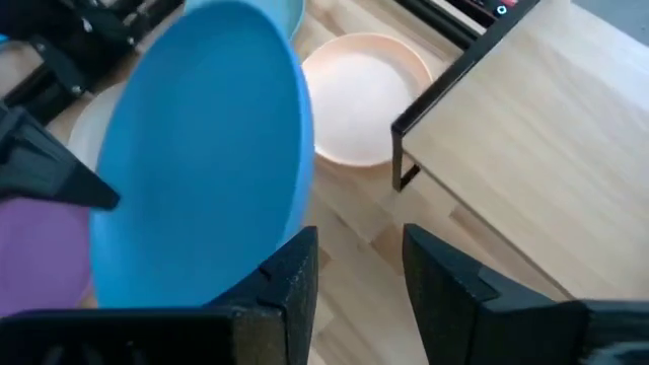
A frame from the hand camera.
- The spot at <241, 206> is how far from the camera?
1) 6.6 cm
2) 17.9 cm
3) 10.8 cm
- 2)
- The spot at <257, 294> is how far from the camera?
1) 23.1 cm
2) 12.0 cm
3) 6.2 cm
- 3)
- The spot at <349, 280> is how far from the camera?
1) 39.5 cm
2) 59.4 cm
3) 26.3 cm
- 1)
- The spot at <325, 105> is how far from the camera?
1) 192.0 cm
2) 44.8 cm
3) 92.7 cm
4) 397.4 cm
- 2)
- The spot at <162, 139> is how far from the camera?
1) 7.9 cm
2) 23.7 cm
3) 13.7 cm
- 2)
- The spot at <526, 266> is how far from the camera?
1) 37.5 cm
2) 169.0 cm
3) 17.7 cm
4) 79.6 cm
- 1)
